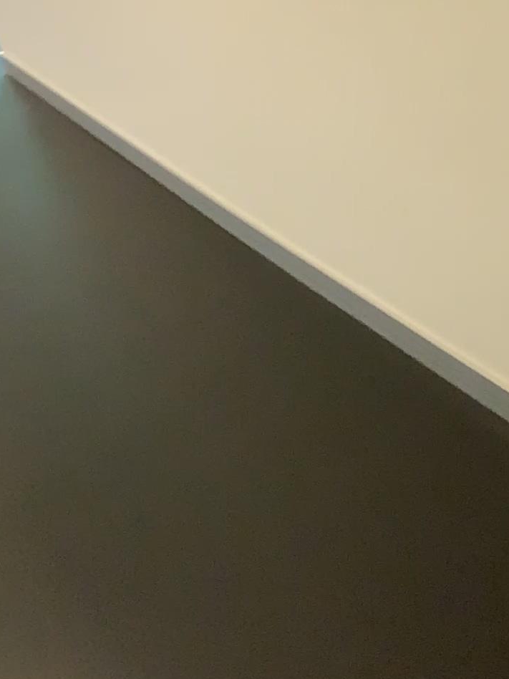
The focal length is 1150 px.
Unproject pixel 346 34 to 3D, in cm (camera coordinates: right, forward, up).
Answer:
(16, 193, 53)

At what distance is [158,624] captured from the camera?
1.92 m

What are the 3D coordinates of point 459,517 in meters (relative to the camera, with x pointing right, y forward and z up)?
(0.34, 1.93, -0.29)

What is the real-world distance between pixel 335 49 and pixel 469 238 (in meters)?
0.42

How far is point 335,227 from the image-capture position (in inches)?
91.6

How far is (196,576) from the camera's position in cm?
198

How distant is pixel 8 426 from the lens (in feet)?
8.08

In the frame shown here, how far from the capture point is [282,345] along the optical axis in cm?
246

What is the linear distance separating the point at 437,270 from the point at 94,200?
145 centimetres

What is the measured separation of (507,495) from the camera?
1.94 meters

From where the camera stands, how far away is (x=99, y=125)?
357 centimetres

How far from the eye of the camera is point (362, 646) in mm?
1774

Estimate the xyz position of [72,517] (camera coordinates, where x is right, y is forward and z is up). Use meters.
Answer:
(-0.33, 2.18, -0.32)

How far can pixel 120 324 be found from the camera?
269 centimetres
